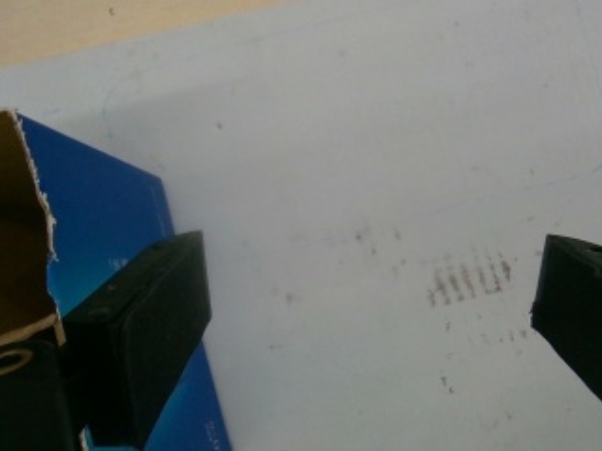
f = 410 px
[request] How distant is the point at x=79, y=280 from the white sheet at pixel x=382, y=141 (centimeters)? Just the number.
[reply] 24.1
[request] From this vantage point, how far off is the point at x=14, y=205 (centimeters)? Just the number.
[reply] 30.9
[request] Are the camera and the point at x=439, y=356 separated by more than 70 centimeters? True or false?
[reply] False.
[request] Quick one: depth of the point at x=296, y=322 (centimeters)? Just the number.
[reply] 33.7
